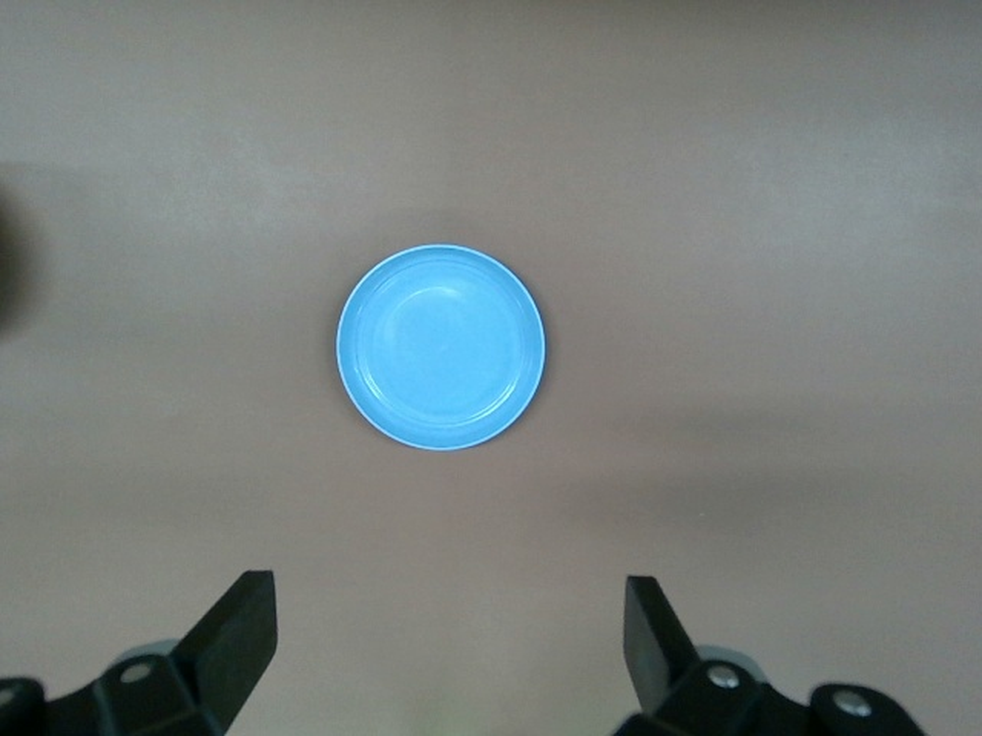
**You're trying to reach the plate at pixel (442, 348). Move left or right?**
Left!

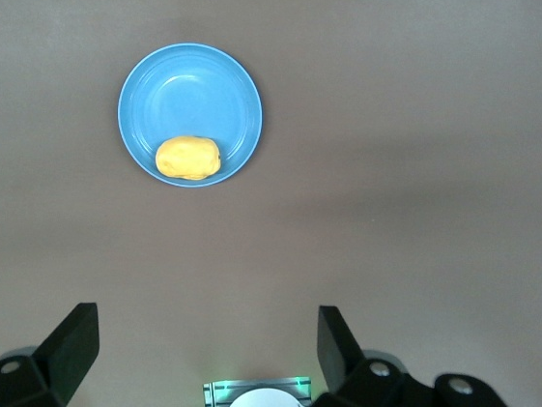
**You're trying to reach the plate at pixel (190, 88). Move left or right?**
Left!

